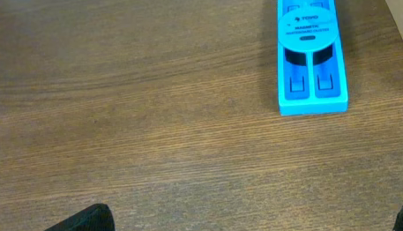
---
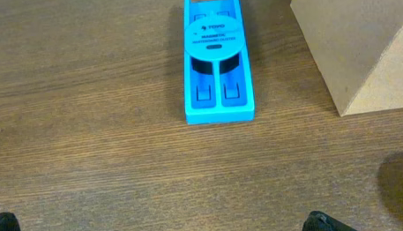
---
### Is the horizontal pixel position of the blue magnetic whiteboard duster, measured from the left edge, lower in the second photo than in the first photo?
Yes

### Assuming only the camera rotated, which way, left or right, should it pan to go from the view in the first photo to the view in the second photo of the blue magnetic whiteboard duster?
Right

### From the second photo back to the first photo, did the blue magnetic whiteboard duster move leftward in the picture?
No

